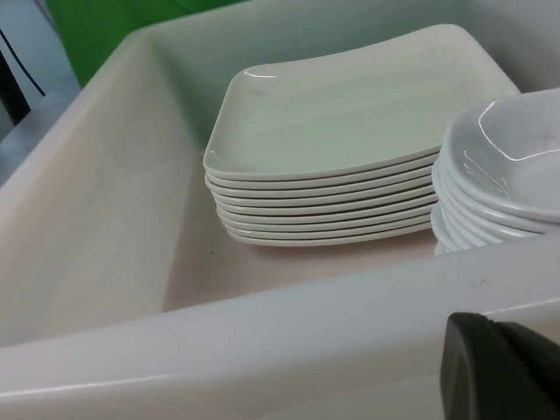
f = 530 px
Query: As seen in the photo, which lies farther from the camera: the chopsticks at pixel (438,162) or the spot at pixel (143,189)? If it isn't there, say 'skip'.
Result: skip
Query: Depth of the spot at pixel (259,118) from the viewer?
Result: 0.476 metres
